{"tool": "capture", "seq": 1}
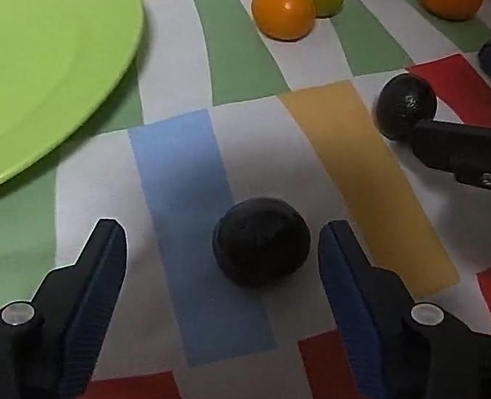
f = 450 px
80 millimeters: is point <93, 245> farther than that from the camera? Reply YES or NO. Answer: YES.
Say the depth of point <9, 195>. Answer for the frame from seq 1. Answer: 173 millimeters.
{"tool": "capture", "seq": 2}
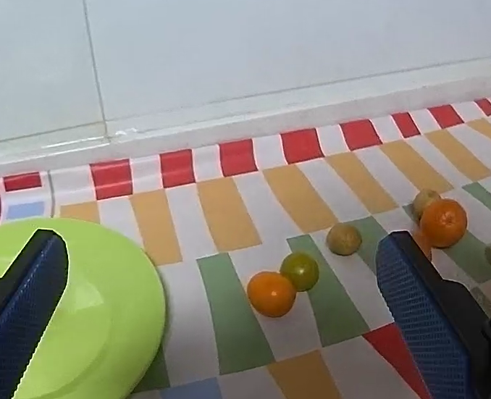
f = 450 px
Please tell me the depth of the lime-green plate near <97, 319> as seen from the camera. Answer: 302 millimeters.
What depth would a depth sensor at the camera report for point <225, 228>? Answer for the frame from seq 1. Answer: 137 millimeters.
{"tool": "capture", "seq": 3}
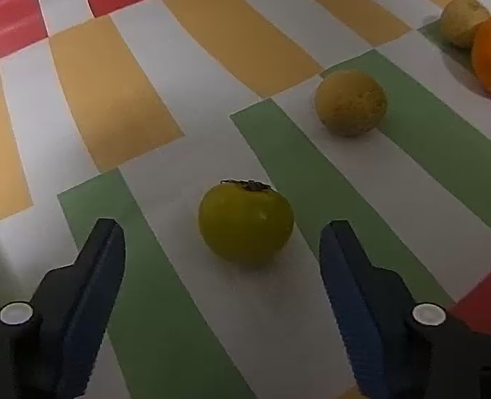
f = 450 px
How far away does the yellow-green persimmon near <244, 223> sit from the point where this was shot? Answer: 133 millimeters.
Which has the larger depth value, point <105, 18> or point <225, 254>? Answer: Point <105, 18>.
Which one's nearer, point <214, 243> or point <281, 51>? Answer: Point <214, 243>.
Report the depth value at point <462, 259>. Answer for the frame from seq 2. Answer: 343 millimeters.
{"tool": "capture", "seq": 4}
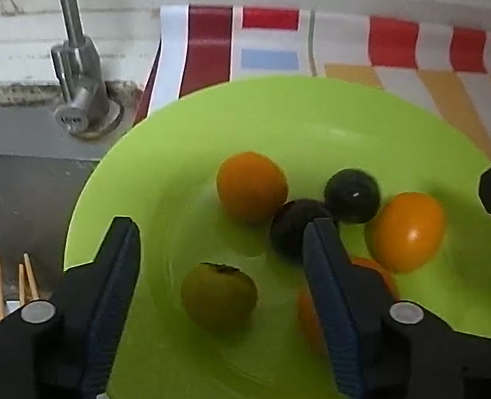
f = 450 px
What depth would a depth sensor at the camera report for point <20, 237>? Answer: 324 millimeters.
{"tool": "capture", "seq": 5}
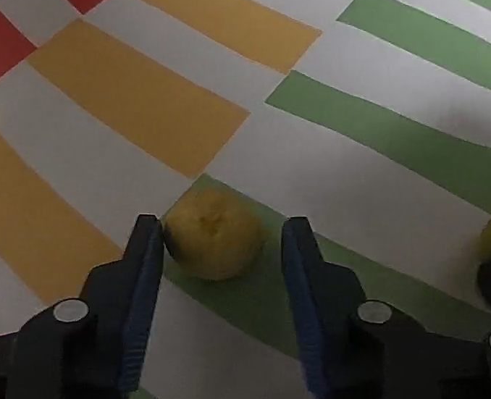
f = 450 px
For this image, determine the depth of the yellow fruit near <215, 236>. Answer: 117 millimeters.
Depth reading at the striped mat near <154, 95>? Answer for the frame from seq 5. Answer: 174 millimeters.
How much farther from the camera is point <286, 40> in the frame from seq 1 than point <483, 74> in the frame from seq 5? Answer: 38 millimeters.
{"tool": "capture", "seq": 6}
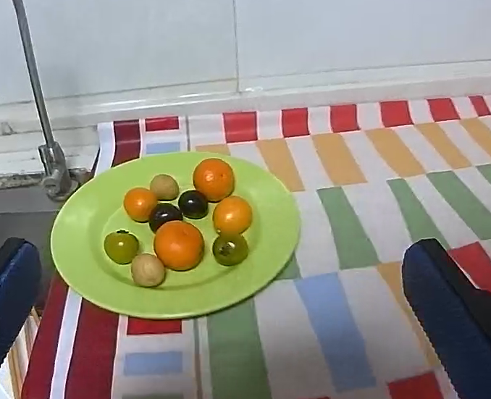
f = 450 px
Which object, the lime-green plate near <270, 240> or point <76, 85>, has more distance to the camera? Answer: Point <76, 85>.
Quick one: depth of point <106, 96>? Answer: 521 millimeters.
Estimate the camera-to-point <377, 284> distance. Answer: 345 millimeters.
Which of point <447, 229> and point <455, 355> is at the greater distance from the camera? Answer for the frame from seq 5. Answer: Point <447, 229>.
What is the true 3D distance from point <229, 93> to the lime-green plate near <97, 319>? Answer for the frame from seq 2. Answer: 274 millimeters.
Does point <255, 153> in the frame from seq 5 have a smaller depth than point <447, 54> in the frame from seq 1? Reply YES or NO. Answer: YES.
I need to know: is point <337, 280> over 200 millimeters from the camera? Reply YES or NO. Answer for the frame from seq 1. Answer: NO.
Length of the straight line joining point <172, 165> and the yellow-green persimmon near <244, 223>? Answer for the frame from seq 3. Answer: 52 millimeters.
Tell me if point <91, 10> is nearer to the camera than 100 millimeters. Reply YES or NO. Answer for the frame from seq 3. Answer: NO.
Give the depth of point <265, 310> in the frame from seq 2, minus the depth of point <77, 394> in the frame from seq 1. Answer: 228 millimeters.
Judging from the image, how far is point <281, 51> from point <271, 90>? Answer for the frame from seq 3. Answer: 28 millimeters.
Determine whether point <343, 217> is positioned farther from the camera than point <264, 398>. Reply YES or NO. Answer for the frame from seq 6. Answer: YES.
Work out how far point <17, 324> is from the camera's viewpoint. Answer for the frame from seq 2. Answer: 84 millimeters.
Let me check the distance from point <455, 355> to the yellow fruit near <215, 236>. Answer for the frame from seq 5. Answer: 67 millimeters.
